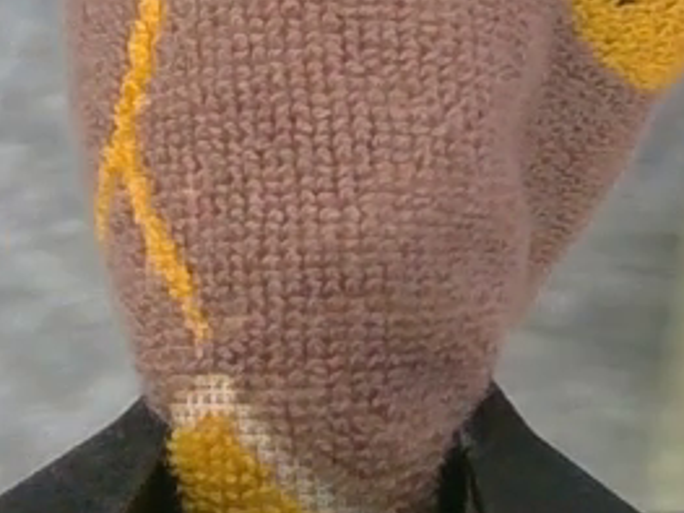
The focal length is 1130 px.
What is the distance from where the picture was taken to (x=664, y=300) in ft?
1.288

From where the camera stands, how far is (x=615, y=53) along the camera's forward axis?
0.113 meters

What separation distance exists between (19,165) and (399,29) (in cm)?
33.4

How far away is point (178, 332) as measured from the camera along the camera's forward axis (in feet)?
0.326

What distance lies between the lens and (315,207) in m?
0.097

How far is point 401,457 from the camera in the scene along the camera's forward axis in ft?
0.333

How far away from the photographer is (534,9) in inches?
4.16

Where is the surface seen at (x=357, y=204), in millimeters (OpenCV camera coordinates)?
(1, -5, 97)

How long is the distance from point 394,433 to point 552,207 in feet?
0.105

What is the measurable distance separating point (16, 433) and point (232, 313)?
1.002ft

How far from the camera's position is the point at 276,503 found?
99 mm

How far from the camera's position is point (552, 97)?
11.2cm

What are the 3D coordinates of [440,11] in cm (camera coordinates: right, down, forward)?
(0.9, -2.2, 9.9)

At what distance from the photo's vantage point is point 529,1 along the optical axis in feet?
0.345

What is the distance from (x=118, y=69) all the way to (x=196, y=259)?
0.019 m

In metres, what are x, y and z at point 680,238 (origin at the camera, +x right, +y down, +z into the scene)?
(0.121, -0.007, 0.399)
